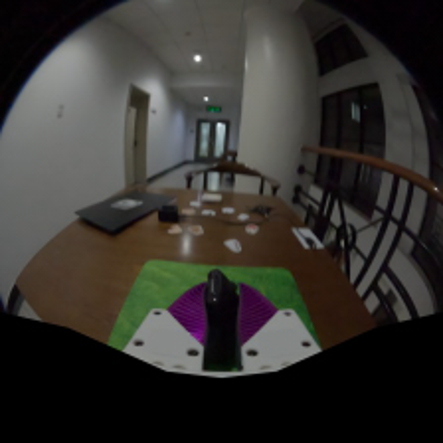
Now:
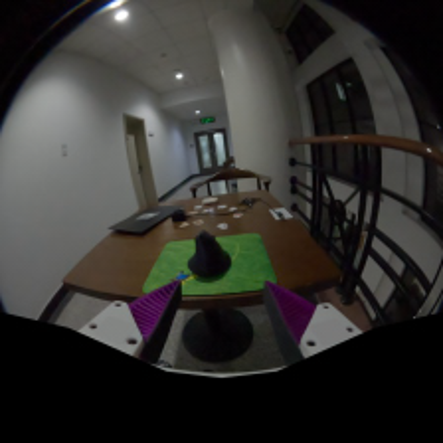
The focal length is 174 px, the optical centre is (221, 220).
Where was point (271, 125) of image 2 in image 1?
[288, 126]
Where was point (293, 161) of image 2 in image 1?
[302, 169]
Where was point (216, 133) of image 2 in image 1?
[219, 123]
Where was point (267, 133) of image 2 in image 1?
[282, 133]
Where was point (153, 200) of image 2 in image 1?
[141, 180]
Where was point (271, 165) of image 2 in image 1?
[278, 168]
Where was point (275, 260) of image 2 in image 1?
[319, 323]
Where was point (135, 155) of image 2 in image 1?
[133, 129]
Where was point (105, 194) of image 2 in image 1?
[93, 165]
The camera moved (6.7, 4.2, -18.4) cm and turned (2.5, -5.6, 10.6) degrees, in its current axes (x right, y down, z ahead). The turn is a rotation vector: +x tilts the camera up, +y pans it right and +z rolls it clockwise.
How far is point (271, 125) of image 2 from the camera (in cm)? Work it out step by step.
In image 1: (288, 126)
Lens distortion: too large to triangulate
Estimated depth ≈ 143.6 cm
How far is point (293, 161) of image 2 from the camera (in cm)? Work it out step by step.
In image 1: (302, 169)
Lens distortion: too large to triangulate
Estimated depth ≈ 154.6 cm
